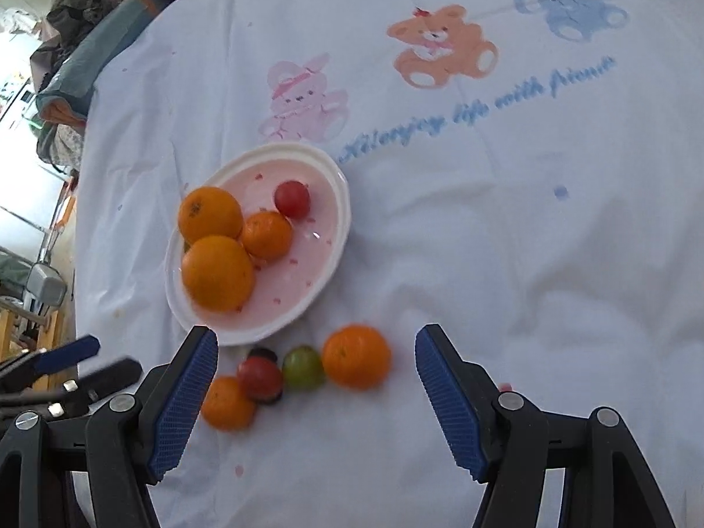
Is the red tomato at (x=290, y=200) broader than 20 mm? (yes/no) yes
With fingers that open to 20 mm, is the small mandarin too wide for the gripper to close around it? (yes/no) yes
